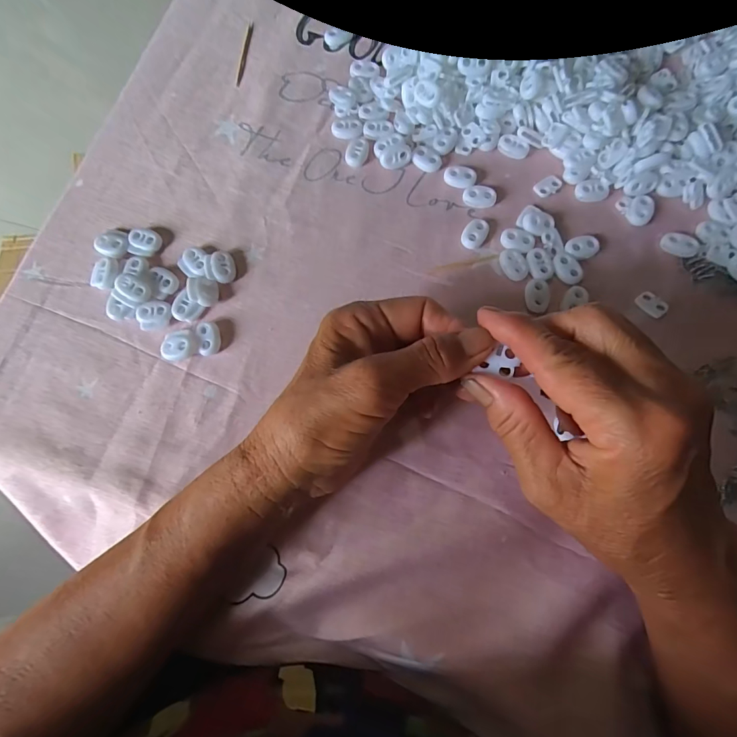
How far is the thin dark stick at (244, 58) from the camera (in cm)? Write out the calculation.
Endpoints: (251, 22), (236, 87)
Real size: about 5.1 cm
Size in the image = sqrt((251 - 236)^2 + (87 - 22)^2) = 67 px
Focal length: about 430 px
Depth = focal length * real size / size in the image = 430 * 5.1 / 67 = 32.7 cm
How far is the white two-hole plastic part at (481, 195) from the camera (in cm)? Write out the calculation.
Endpoints: (462, 197), (497, 197)
Real size: about 2.4 cm
Size in the image = 497 - 462 = 35 px
Depth = focal length * real size / size in the image = 430 * 2.4 / 35 = 29.5 cm
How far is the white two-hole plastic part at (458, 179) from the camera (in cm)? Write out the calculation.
Endpoints: (443, 177), (477, 177)
Real size: about 2.4 cm
Size in the image = 477 - 443 = 34 px
Depth = focal length * real size / size in the image = 430 * 2.4 / 34 = 30.4 cm
